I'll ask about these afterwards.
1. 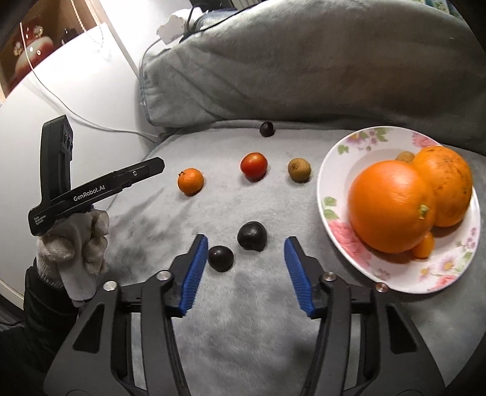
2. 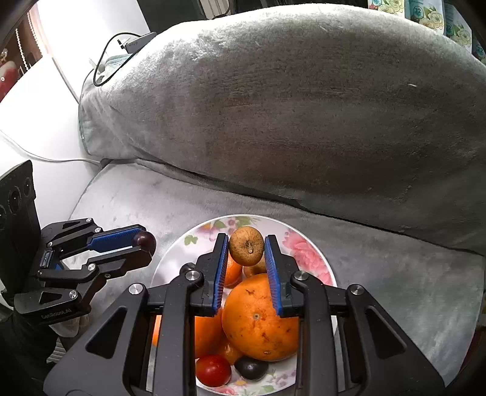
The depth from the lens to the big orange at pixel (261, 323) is 4 in.
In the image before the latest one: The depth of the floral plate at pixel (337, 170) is 6 in.
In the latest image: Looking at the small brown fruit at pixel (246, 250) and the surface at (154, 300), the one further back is the small brown fruit at pixel (246, 250).
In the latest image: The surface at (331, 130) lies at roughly 4 in from the camera.
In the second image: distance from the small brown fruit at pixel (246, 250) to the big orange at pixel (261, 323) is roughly 2 in
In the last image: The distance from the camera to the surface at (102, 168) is 16 in.
